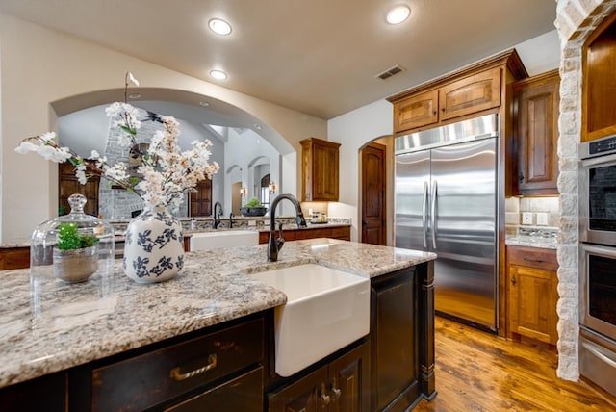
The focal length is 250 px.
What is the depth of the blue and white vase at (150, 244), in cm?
98.4
